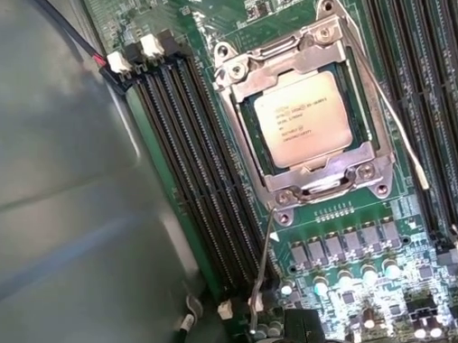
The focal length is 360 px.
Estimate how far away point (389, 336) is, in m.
0.215
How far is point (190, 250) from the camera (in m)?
0.223
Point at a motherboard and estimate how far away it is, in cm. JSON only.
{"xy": [419, 261], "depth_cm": 19.8}
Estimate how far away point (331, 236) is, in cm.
19.7
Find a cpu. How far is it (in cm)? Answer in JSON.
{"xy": [303, 118], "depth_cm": 17.8}
